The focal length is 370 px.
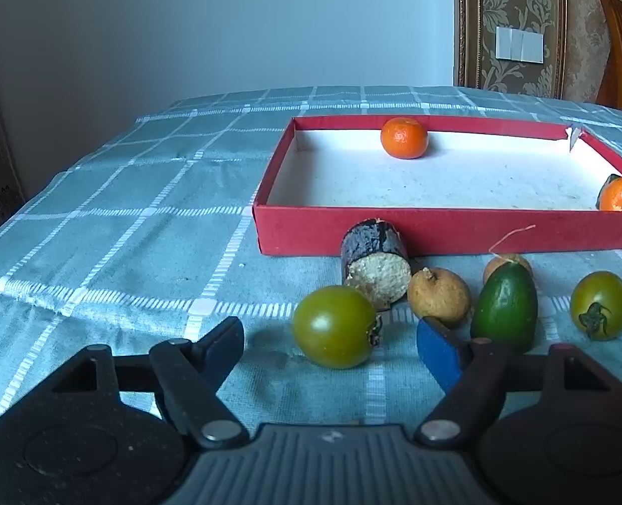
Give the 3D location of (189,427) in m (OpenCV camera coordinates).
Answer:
(-0.024, 0.034, 0.064)

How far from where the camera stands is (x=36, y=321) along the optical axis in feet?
0.596

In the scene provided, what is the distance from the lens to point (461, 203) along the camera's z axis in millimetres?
260

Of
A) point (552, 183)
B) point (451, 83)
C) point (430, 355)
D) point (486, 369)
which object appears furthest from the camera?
point (451, 83)

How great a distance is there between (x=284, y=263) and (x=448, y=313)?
0.331 ft

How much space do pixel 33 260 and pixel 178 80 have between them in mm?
705

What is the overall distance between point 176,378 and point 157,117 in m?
0.594

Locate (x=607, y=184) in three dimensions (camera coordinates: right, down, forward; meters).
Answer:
(0.222, -0.048, 0.212)

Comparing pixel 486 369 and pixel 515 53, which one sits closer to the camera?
pixel 486 369

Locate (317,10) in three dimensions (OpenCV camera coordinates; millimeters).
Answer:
(8, -569, 750)

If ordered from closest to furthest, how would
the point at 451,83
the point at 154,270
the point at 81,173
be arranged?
the point at 154,270 → the point at 81,173 → the point at 451,83

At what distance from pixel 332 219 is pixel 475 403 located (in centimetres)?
14.1

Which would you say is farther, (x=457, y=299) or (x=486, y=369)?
(x=457, y=299)

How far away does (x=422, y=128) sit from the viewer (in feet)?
1.035

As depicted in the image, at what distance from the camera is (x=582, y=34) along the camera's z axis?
2.664ft

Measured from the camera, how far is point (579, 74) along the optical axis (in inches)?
35.01

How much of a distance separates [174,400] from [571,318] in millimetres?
177

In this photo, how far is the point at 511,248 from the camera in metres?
0.203

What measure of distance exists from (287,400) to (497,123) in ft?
1.114

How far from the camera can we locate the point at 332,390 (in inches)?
5.73

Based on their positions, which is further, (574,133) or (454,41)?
(454,41)

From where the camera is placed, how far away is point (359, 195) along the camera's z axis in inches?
10.89

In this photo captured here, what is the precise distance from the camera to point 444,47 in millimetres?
797
